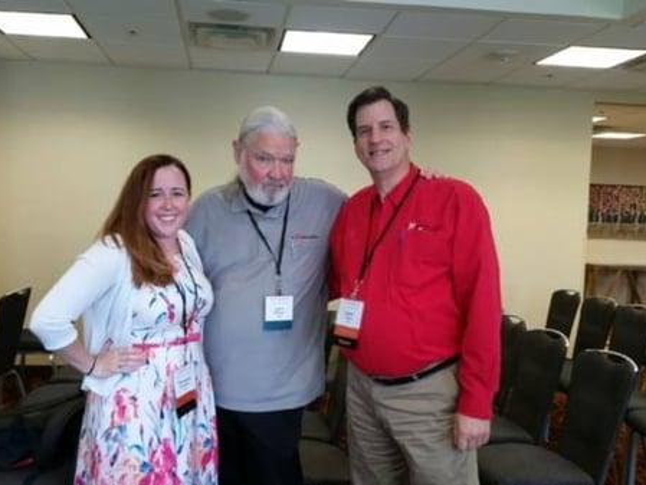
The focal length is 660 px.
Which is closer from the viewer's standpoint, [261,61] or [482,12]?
[482,12]

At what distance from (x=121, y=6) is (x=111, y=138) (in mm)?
1888

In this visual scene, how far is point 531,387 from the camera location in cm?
300

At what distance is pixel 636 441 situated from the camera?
3273 mm

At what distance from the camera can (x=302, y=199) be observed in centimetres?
206

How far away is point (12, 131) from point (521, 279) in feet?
15.3

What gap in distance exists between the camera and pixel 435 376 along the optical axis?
70.2 inches

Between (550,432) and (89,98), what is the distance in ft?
14.3

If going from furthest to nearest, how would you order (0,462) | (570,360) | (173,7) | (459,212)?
(570,360) > (173,7) > (0,462) > (459,212)

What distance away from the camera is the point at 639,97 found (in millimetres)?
6323

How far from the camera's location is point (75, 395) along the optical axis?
242 cm

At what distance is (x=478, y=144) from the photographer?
20.1ft

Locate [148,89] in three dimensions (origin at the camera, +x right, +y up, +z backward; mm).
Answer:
(-1485, 1302, -5561)

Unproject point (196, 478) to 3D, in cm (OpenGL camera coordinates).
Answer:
(-35, -66, -183)

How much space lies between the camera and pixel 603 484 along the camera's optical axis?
8.12 feet

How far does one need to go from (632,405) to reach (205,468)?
2.53 metres

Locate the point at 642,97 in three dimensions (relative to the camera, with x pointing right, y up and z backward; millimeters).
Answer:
(2977, 1357, -6333)

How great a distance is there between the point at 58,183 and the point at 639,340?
4.48 meters

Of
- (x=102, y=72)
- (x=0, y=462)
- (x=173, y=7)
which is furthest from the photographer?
(x=102, y=72)

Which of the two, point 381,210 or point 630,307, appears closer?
point 381,210

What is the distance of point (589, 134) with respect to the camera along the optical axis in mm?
6270

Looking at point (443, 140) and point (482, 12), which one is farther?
point (443, 140)

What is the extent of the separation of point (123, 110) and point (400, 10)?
275cm
